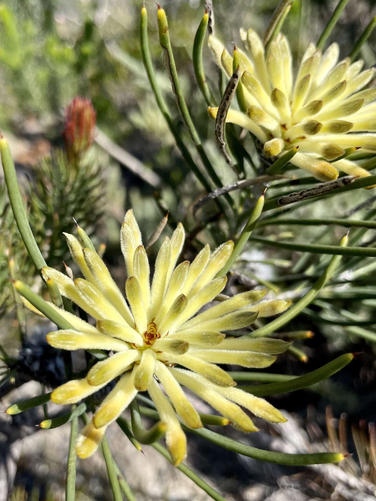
Query: What's the distance from my viewpoint to the narrow green leaf seen at (x=254, y=450)? I need it in metres. No need to be exact. Number only.
Result: 0.07
